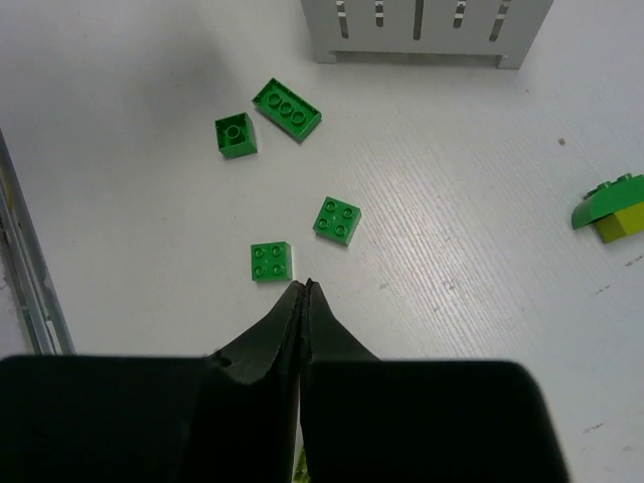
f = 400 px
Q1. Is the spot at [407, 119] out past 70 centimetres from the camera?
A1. No

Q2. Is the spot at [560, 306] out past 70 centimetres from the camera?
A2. No

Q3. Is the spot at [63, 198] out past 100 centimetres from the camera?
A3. No

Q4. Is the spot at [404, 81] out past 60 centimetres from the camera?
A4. No

